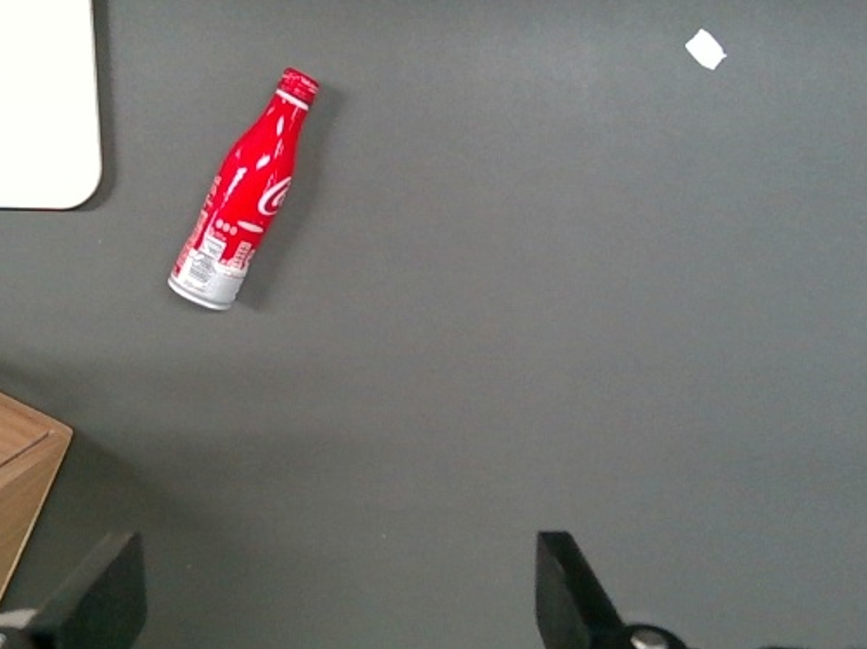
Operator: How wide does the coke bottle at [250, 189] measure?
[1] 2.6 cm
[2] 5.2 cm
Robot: 2
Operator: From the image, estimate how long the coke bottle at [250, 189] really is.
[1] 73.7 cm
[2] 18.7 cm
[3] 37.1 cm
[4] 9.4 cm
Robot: 2
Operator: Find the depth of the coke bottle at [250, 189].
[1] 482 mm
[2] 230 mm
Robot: 1
